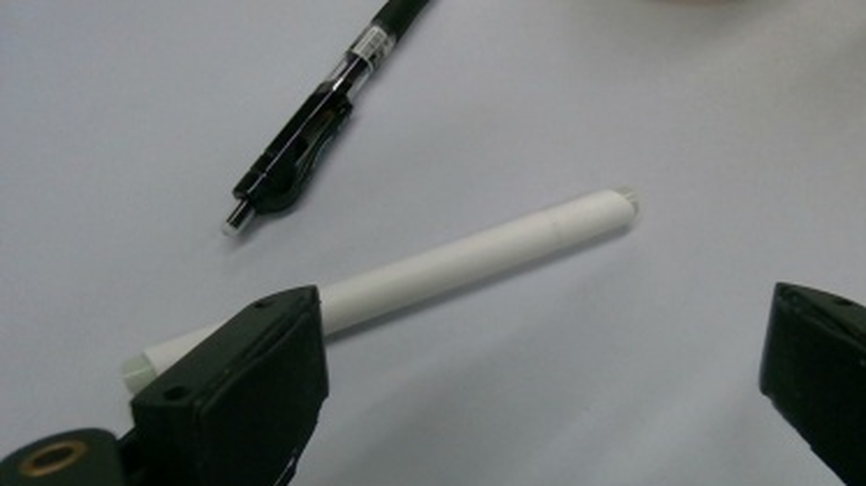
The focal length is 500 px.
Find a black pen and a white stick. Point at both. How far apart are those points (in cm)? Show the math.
Black pen: pixel (267, 190), depth ≈ 15.2 cm
White stick: pixel (399, 283), depth ≈ 14.1 cm
Gap across the image ≈ 5.1 cm
Depth gap = 15.2 - 14.1 = 1.1 cm
Straight-line distance = sqrt(gap across the image^2 + depth gap^2) = sqrt(5.1^2 + 1.1^2) = 5.2 cm
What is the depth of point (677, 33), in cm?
20.7
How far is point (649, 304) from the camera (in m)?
0.151
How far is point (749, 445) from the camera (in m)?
0.134
